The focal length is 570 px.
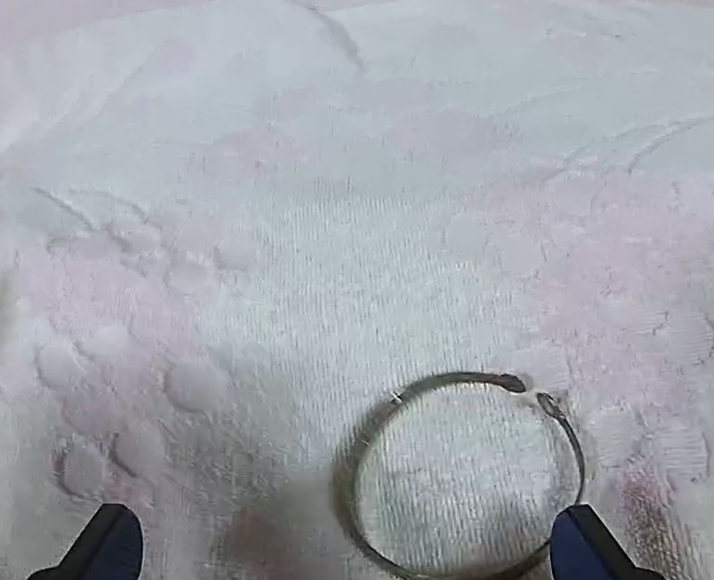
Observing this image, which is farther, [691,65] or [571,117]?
[691,65]

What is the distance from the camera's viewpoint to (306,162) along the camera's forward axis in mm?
231

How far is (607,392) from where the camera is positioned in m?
0.142

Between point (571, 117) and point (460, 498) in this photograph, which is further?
point (571, 117)

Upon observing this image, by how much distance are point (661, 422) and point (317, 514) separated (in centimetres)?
9.3

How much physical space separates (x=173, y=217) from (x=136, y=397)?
0.084 meters

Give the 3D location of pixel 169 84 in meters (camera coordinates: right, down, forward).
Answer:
(-0.117, -0.133, 0.334)

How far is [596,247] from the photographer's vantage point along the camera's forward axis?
0.175 m

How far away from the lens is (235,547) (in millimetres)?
128

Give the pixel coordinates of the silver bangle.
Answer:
(458, 480)

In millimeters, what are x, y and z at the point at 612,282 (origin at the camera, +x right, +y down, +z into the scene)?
(79, -4, 165)

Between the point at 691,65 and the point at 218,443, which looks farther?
the point at 691,65

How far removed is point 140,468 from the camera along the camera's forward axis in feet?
0.476

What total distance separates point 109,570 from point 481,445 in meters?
0.094

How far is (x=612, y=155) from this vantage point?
208 millimetres

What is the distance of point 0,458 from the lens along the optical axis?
0.148 m

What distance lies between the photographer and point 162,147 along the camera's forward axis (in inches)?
10.56

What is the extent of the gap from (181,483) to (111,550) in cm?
4.9
